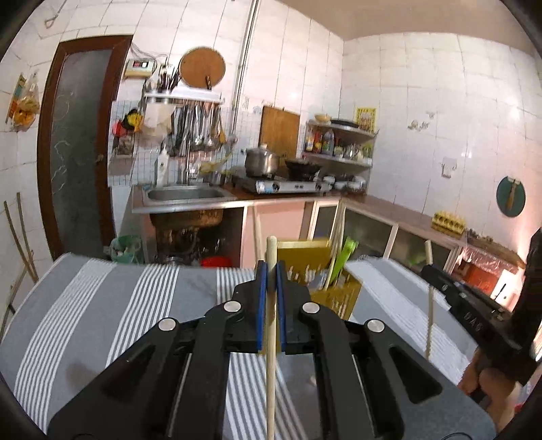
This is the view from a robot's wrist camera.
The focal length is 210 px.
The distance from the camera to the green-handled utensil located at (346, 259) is 325 mm.
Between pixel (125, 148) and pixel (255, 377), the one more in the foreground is pixel (255, 377).
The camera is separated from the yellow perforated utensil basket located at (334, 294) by 265 mm.
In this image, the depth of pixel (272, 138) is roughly 1763 mm.
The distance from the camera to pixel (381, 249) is 1431 mm.
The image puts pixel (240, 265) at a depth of 1281 mm.
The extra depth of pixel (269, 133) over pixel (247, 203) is 577 mm.
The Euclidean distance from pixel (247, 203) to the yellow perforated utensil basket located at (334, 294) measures 927 mm.
